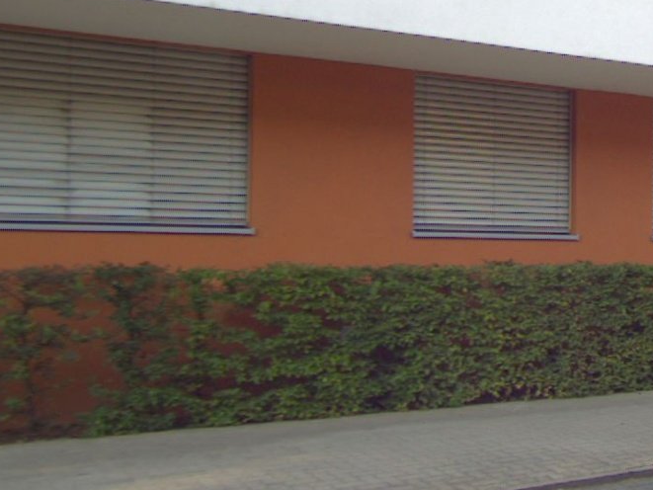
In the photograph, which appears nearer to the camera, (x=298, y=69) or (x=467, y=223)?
(x=298, y=69)

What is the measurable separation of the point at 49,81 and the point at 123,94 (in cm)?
58

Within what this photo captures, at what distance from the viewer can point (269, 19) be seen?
792 centimetres

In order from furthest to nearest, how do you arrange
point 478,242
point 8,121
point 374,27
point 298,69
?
point 478,242 > point 298,69 > point 8,121 > point 374,27

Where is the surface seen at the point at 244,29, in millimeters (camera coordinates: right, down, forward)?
(-625, -1696, 8250)

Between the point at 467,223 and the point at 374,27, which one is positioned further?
the point at 467,223

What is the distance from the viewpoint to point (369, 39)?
840cm

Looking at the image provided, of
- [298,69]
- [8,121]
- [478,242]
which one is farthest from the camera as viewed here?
[478,242]

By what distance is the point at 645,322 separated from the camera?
9669mm

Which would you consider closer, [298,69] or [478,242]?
[298,69]

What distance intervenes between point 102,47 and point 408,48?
2.58 m

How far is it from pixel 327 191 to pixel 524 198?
2.22 metres

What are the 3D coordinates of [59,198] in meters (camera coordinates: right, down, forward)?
(-2.14, -0.38, 8.75)

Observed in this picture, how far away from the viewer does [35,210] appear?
28.4ft

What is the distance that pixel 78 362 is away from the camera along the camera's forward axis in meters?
8.68

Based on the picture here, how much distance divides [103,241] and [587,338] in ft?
15.0

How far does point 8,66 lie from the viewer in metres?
8.61

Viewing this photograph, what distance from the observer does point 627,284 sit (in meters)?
9.82

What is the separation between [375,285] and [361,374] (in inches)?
35.1

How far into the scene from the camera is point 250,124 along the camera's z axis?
9.13 meters

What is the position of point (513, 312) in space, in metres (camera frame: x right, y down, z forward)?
(1.79, 0.63, 9.20)

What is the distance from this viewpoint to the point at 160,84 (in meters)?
8.98

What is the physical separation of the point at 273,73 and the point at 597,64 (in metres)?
3.04
